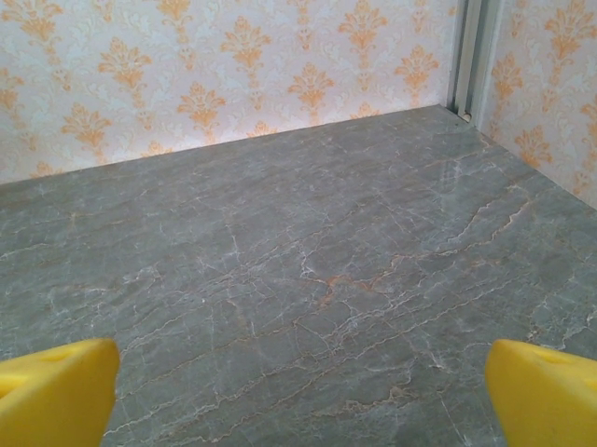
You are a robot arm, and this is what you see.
Prompt: In this photo, does point [283, 283] lie less than 15 inches from the point the shot was taken from? Yes or no?
Response: Yes.

Prompt: In this photo, does point [440, 414] lie less than 5 inches from the point the shot was taken from? Yes or no?
Response: No.

Prompt: In this photo, does point [301, 411] lie less than 12 inches from the point the shot was taken from? Yes or no?
Response: Yes.

Prompt: In this photo, does point [70, 431] lie less than 1 inch from the point the shot was taken from? Yes or no?
Response: No.

Prompt: In this photo, does point [390, 145] lie less than 9 inches from the point the shot was taken from? Yes or no?
Response: No.

